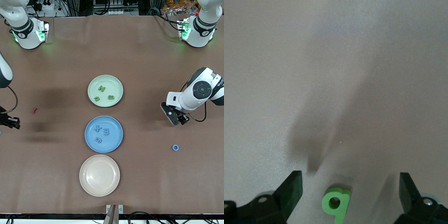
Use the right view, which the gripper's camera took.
(1) Relative to the gripper's current aim, how far over and up or down is the green letter @ <335, 204>? I need it in meters. Digits only. Use signs: + is left and up.
Solution: [0.015, -0.024]
(2) What distance separates the green letter @ <335, 204> from the camera? I need it in meters. Digits only.
Solution: 0.171
